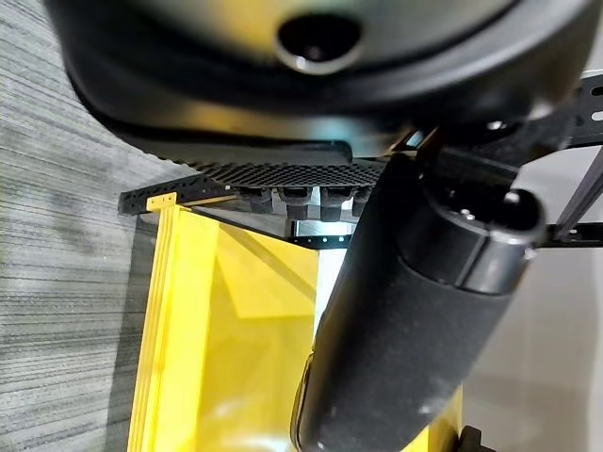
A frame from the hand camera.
Depth estimate for the point at x=389, y=338, please. In m, please. Reply in plain English.
Around 0.074 m.
the point at x=362, y=164 vs the point at x=55, y=322, which is further away
Reply in plain English.
The farther one is the point at x=55, y=322.
Need depth of the point at x=118, y=358 from the camera. In m, please. Reply in plain English.
Approximately 0.618 m.
Give me the depth of the point at x=343, y=381. In m, please. Reply in plain English.
Maybe 0.085 m.
Is the point at x=265, y=157 more distant from the camera than 0.12 m?
no
What depth does the camera see the point at x=93, y=171 at, in m? Reply in plain English.
Depth: 0.559 m.
